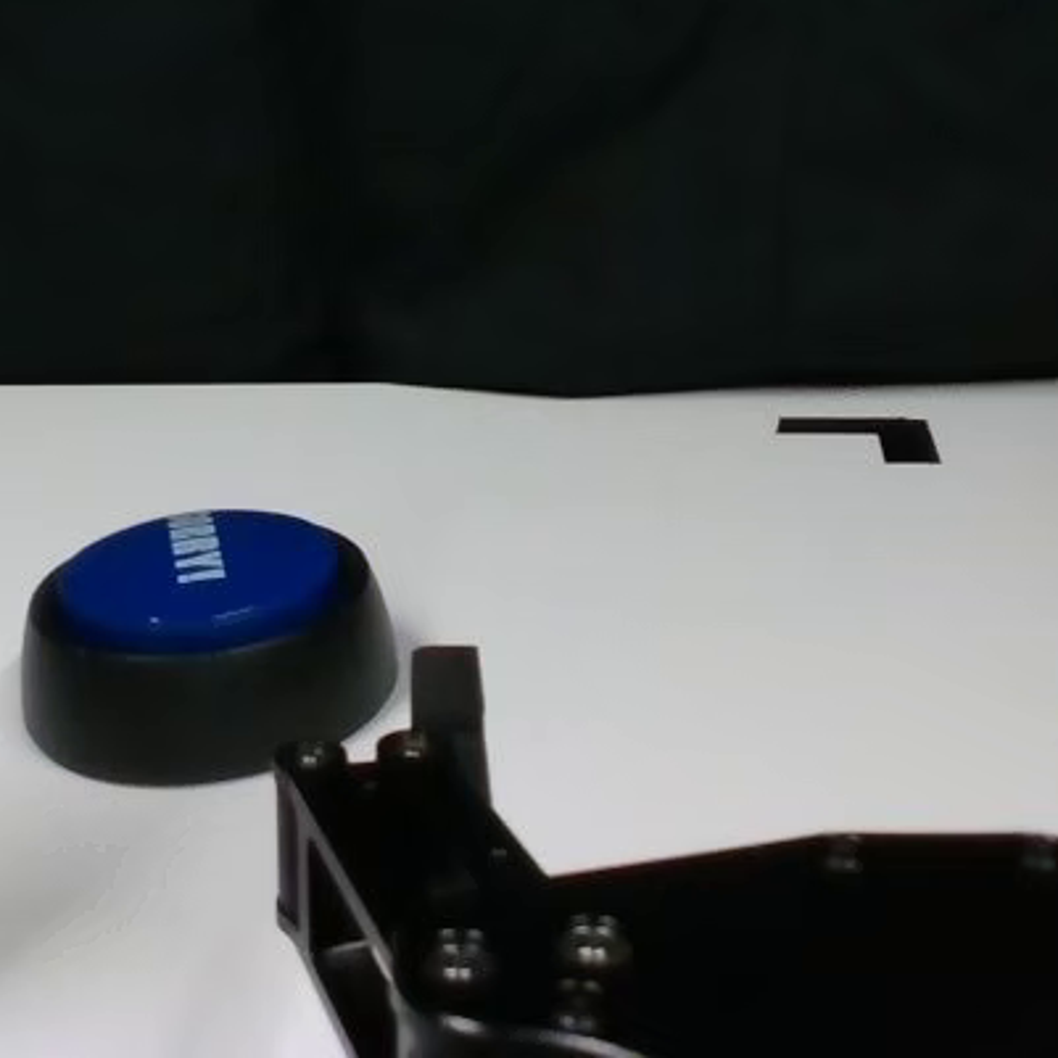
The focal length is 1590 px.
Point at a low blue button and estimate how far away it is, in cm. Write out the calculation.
Position in the image: (196, 581)
Edges: (56, 588), (335, 575)
Apparent size = √((335 - 56)² + (588 - 575)²) = 279 px
True size ≈ 6.3 cm
Distance = focal length · true size / apparent size = 1590 · 6.3 / 279 = 35.9 cm
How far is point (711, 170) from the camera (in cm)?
53.3
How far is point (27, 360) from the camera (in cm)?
63.2
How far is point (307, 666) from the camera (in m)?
0.345
